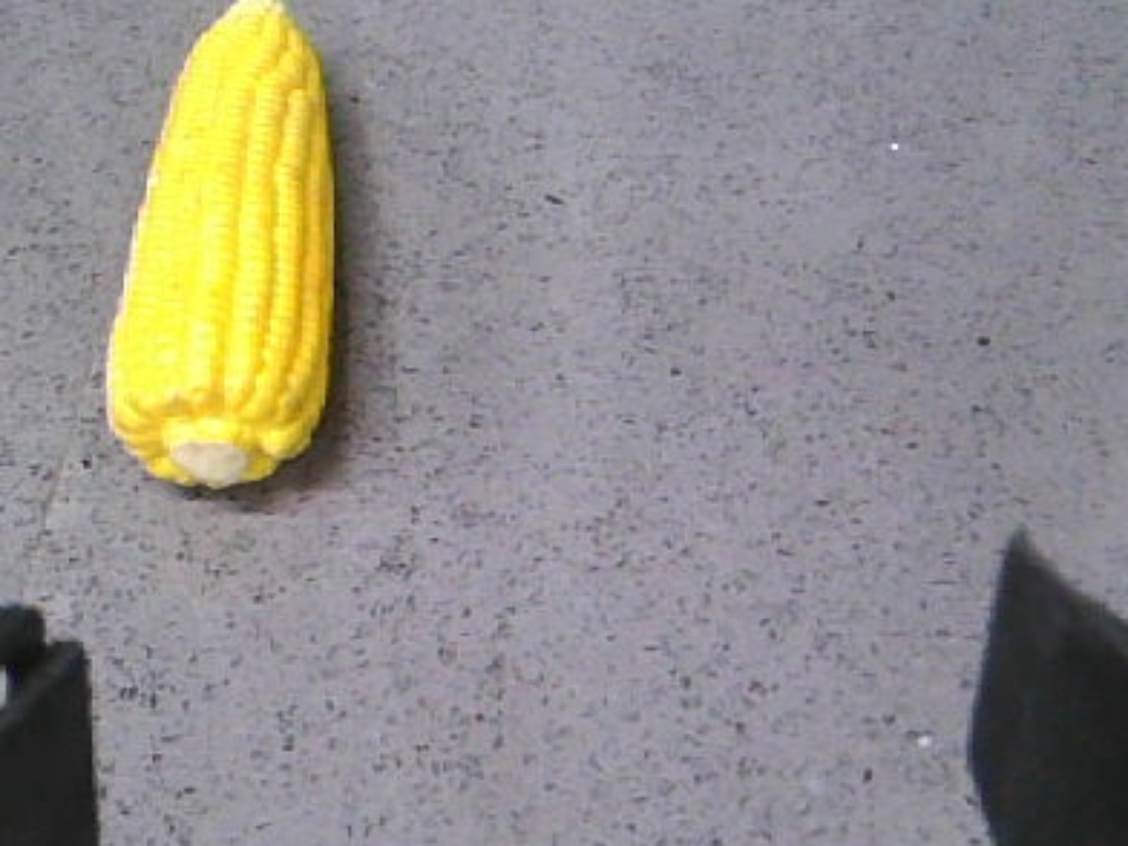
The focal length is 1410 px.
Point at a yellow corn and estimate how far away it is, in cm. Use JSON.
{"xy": [228, 292], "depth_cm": 33.2}
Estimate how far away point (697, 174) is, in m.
0.428
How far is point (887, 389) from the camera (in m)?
0.367
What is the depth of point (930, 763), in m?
0.296
